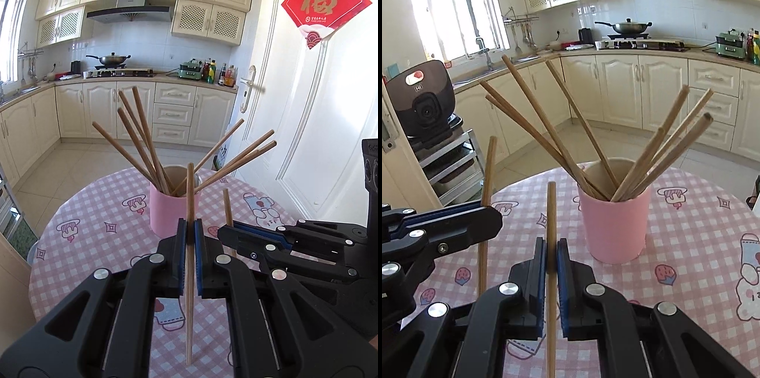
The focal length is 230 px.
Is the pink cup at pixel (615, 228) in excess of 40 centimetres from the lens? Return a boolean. false
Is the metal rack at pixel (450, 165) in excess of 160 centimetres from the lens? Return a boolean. false
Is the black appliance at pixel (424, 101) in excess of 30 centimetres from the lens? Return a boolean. true
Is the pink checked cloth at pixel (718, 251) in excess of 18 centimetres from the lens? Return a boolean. true
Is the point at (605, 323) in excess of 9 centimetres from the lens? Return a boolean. false
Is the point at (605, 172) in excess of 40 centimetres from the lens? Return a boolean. false
